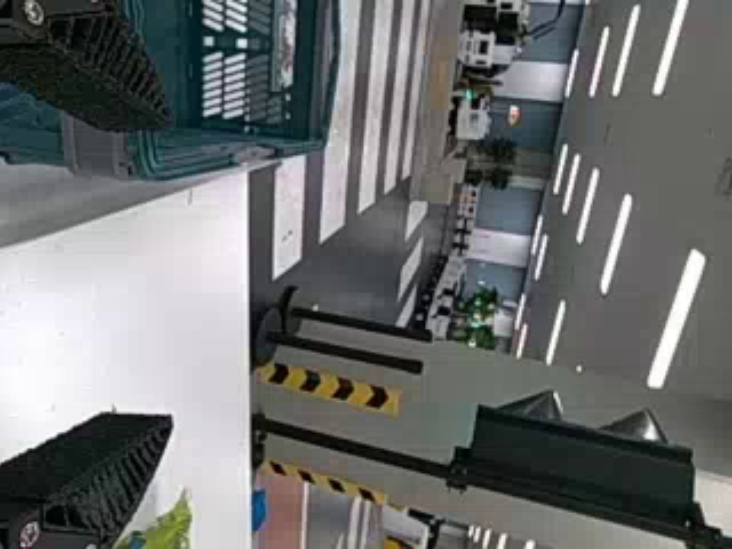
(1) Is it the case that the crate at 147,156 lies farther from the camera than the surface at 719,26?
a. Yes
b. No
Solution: b. No
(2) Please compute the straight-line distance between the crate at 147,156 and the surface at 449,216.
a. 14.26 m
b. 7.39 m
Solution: a. 14.26 m
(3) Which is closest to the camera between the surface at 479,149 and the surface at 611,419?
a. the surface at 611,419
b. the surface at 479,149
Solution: a. the surface at 611,419
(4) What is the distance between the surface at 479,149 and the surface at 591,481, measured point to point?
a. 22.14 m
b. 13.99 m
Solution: b. 13.99 m
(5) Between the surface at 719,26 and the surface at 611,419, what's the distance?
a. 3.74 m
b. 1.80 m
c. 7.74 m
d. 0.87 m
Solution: a. 3.74 m
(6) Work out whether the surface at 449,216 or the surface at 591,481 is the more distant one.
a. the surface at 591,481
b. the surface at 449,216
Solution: b. the surface at 449,216
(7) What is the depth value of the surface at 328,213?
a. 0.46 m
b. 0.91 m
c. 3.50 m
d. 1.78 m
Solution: c. 3.50 m
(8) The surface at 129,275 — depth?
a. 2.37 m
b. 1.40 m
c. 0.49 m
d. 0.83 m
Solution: c. 0.49 m
